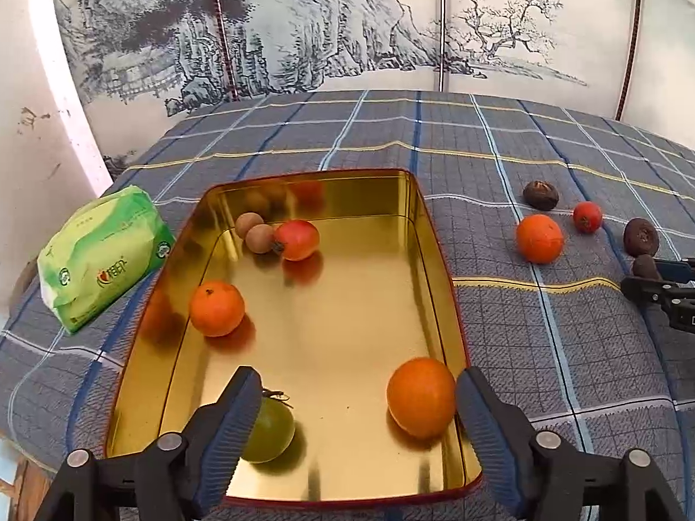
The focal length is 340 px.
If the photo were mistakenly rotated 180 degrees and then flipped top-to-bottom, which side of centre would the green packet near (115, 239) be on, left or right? right
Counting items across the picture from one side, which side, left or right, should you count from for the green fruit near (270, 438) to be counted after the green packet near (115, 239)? left
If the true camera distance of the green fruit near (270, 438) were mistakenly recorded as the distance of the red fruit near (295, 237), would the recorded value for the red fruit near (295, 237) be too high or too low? too low
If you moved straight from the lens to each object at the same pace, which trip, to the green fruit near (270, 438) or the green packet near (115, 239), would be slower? the green packet
